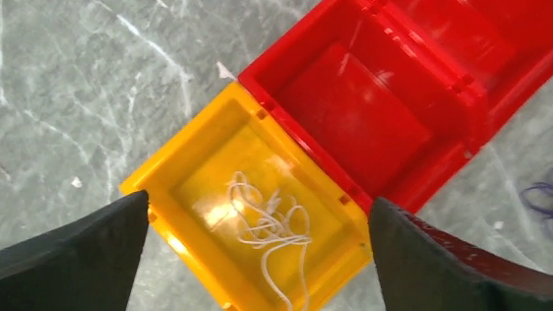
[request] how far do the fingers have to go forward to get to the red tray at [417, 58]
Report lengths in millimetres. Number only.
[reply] 165
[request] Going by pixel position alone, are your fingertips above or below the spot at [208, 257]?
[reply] Above
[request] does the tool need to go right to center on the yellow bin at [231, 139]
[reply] No
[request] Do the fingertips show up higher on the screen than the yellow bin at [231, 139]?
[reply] No
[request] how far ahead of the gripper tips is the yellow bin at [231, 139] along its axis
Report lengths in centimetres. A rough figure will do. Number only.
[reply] 16
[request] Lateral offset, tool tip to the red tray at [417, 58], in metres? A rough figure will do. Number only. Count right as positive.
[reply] +0.11
